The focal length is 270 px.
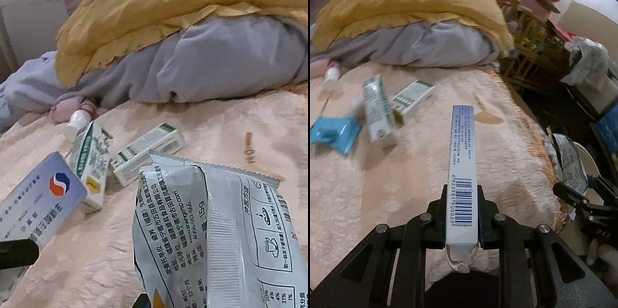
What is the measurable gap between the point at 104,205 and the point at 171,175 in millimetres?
251

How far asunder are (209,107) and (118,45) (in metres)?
0.264

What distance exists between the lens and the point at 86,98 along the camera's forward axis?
658mm

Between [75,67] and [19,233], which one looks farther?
[75,67]

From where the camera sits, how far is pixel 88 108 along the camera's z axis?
60.7 centimetres

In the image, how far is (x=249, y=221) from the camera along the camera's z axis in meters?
0.097

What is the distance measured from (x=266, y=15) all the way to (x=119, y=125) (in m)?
0.325

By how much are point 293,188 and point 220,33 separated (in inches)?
10.15

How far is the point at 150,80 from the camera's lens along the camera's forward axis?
50.4 centimetres

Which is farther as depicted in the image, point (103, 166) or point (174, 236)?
point (103, 166)

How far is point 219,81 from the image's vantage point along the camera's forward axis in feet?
1.304

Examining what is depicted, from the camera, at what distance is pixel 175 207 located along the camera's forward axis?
111mm

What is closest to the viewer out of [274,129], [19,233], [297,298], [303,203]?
[297,298]

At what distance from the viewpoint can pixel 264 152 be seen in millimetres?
290

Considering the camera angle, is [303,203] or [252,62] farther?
[252,62]

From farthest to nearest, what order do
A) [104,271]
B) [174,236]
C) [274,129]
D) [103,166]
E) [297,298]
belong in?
1. [103,166]
2. [274,129]
3. [104,271]
4. [174,236]
5. [297,298]

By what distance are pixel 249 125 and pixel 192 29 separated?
0.600 feet

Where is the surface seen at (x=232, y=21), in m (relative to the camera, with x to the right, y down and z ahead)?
(0.101, -0.208, 0.369)

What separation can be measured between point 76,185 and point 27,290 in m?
0.156

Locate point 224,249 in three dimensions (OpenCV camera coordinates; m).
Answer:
(0.022, 0.031, 0.082)

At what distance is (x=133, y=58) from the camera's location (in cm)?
51.3

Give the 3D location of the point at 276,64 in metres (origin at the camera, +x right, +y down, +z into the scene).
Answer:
(0.170, -0.144, 0.365)

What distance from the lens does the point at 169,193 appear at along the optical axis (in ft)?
0.375
